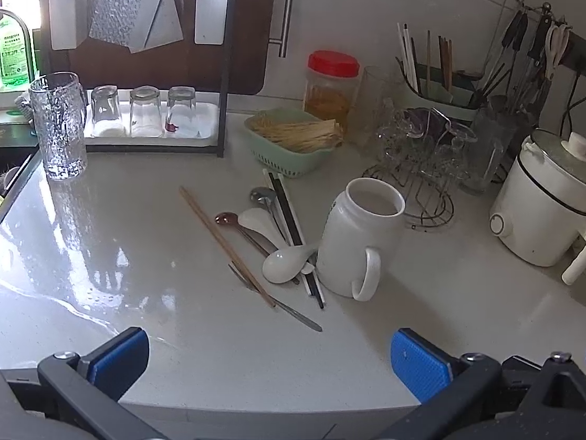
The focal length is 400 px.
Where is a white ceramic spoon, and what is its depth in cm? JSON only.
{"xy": [284, 263], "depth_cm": 50.9}
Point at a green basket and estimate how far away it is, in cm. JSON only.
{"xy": [292, 142], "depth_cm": 62.7}
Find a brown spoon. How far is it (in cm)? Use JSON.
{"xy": [227, 221], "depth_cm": 56.6}
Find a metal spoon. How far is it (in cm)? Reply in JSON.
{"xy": [264, 197], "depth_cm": 60.7}
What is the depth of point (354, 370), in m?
0.43
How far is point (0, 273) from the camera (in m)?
0.45
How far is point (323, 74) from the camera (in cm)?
64.5
